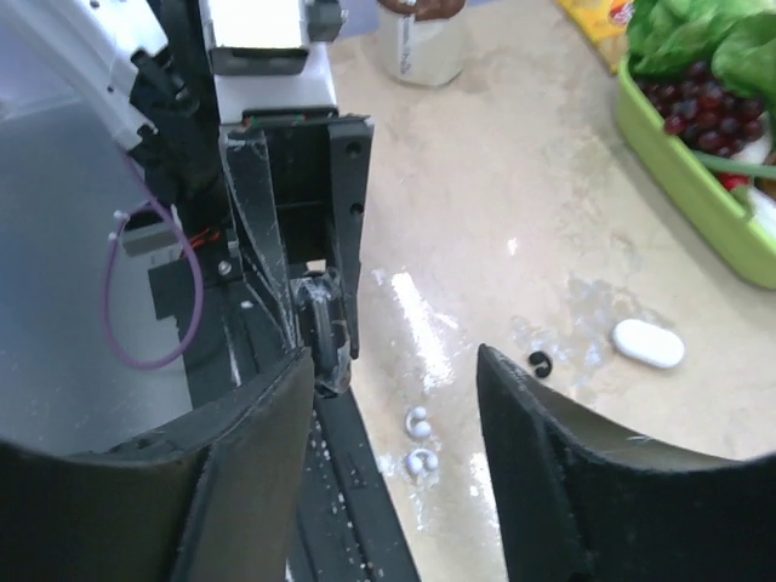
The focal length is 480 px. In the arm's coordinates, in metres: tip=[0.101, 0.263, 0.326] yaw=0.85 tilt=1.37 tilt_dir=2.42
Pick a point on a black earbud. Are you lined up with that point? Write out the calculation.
Black earbud: pixel (540, 360)
Going straight down, the gripper lands at: (400, 483)
Gap right in the picture ≈ 0.138 m
Gap up in the picture ≈ 0.114 m
Picture right, in the arm's axes = (cos(yaw), sin(yaw)) = (cos(0.85), sin(0.85)) = (0.660, 0.751)
Picture up, in the arm's axes = (-sin(yaw), cos(yaw)) = (-0.751, 0.660)
Move = gap right × picture right + gap up × picture up = 0.138 × (0.660, 0.751) + 0.114 × (-0.751, 0.660) = (0.005, 0.179) m
New position = tip + move = (0.101, 0.263) + (0.005, 0.179) = (0.106, 0.442) m
Length of the move = √(0.005² + 0.179²) = 0.179 m
Lined up (within 0.02 m)? 0.179 ≥ 0.02, so no
